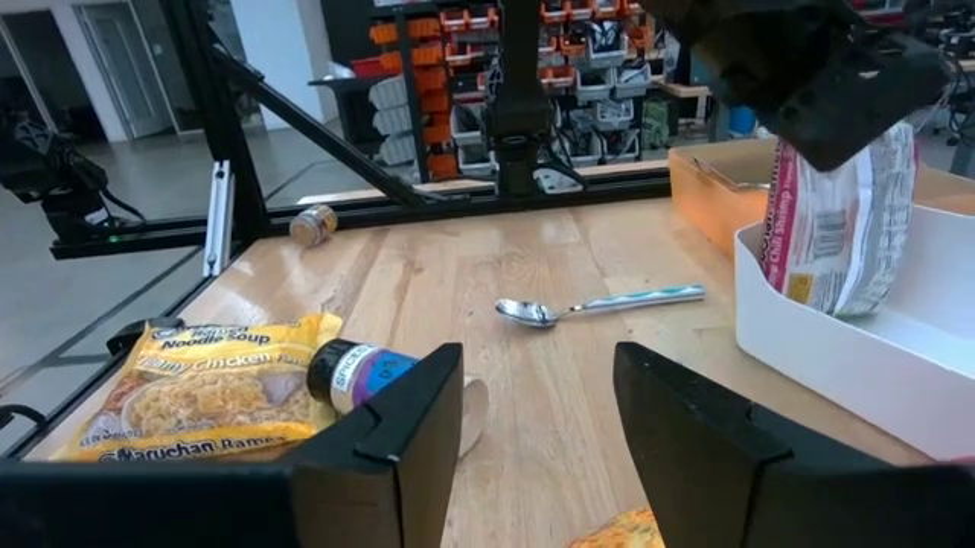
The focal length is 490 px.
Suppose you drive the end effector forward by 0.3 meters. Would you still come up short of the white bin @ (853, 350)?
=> No.
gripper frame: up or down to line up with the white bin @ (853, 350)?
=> down
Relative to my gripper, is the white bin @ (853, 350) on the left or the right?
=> right
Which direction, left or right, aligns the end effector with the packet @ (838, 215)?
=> right
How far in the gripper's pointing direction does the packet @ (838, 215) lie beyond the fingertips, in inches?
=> 7.9
